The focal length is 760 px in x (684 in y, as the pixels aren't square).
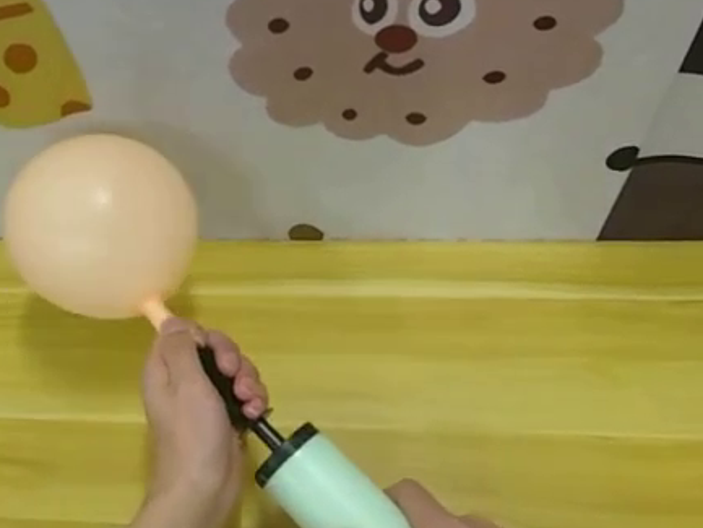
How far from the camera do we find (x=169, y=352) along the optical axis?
0.49 m

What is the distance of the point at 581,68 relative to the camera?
0.57m

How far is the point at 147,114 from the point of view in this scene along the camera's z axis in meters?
0.58

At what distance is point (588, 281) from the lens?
73.6 cm

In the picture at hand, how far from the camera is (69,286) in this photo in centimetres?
51.7

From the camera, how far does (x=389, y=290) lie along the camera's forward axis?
0.71 metres

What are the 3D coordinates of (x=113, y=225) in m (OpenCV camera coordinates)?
(-0.161, -0.027, 0.504)

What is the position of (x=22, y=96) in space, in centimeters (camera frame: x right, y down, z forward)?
(-25.4, -14.1, 54.8)

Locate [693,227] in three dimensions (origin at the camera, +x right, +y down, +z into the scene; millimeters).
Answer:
(305, -40, 746)

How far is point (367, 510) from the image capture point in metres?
0.46

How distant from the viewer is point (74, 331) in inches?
24.90

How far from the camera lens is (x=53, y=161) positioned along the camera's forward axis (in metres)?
0.50
